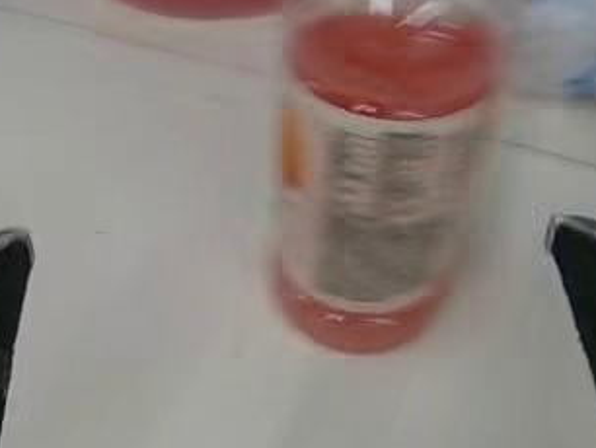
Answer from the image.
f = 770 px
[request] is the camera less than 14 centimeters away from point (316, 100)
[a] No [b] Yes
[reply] [a]
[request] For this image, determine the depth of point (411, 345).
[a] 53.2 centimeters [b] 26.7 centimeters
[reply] [b]
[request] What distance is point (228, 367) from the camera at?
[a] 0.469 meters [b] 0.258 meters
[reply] [b]
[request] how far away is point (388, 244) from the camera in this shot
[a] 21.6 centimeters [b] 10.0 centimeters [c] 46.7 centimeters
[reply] [a]
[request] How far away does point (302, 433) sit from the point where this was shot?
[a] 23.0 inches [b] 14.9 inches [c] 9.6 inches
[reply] [c]
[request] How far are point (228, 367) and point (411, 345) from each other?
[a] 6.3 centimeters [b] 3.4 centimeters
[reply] [a]
